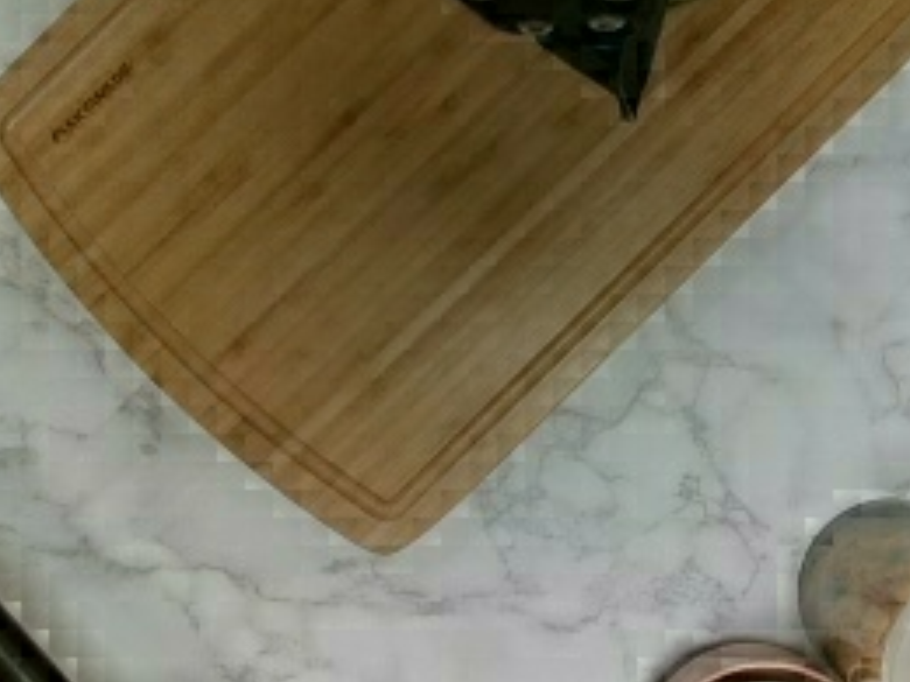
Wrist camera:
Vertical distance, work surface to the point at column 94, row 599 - 0.0cm
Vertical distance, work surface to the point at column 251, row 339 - 1.5cm
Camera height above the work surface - 53.5cm
